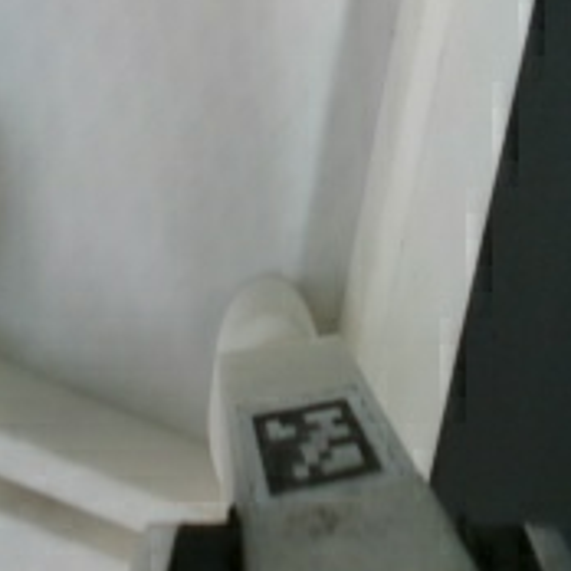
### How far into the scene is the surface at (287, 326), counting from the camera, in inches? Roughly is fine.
5 in

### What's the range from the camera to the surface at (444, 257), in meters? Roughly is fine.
0.13 m

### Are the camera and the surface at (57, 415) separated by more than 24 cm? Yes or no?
no

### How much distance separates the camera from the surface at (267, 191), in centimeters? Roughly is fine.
15 cm

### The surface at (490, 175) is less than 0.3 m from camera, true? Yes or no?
yes

